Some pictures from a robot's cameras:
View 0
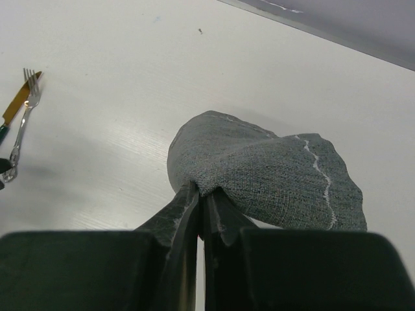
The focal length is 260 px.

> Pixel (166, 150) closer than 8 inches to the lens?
no
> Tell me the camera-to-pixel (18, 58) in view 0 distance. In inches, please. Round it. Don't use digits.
eighteen inches
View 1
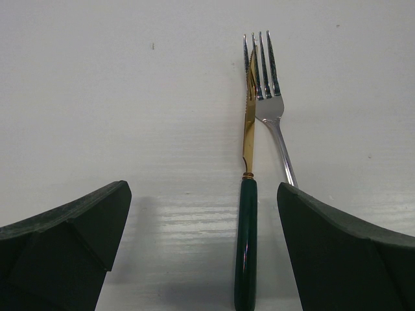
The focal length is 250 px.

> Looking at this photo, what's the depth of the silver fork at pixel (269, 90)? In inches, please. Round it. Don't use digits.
eight inches
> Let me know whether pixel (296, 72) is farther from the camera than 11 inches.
no
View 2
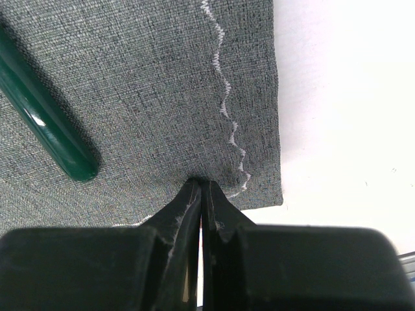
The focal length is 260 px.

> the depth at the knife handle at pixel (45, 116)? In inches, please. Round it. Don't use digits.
four inches
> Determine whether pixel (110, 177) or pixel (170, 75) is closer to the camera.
pixel (170, 75)
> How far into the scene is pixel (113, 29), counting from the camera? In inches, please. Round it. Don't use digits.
four inches
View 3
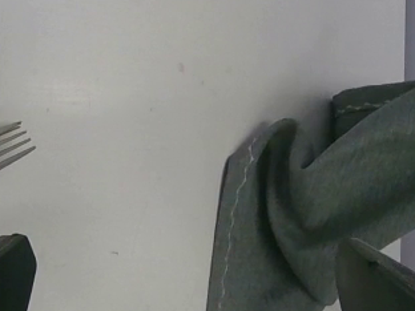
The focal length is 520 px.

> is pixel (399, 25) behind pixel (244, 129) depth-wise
yes
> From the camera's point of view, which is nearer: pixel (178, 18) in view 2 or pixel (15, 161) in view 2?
pixel (178, 18) in view 2
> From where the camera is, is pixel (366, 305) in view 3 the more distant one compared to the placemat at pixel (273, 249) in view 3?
no
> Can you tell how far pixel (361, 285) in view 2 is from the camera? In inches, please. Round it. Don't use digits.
one inch
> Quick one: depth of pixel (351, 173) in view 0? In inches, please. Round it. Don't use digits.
eighteen inches
